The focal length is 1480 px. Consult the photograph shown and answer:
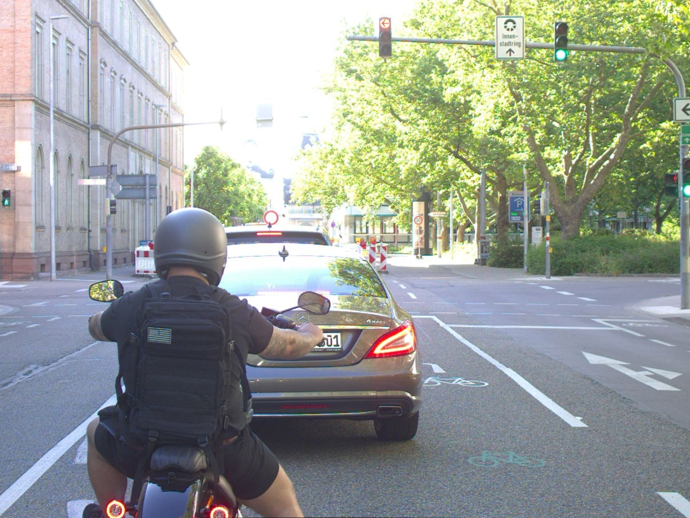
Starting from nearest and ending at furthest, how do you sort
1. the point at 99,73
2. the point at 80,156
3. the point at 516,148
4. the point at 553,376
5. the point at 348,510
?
the point at 348,510 < the point at 553,376 < the point at 80,156 < the point at 99,73 < the point at 516,148

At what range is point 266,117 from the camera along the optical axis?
51705 mm

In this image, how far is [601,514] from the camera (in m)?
8.24

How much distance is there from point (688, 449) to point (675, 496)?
1.95 m

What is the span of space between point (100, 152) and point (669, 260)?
2302 centimetres

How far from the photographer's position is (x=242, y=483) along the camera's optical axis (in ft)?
16.7

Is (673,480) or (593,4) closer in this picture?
(673,480)

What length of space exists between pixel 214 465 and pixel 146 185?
60.4 m

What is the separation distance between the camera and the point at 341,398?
9.56m

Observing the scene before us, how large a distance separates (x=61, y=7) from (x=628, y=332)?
32537mm

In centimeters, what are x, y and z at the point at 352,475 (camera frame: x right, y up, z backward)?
(5, -137, -942)

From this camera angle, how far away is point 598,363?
58.5ft

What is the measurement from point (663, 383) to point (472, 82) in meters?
45.1

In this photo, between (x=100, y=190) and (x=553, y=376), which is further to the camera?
(x=100, y=190)

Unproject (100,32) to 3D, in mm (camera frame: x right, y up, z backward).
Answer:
(-9970, 9164, -60060)

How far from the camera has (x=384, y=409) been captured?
9.68 meters

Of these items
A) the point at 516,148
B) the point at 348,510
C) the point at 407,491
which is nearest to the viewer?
the point at 348,510

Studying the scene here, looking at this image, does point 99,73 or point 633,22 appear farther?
point 99,73

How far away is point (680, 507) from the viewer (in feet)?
27.8

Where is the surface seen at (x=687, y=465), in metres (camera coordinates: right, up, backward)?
(2.31, -1.38, -9.99)

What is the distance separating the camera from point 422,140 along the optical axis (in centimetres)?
7530

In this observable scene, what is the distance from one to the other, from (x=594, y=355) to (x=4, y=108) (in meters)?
32.8

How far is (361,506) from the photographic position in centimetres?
831
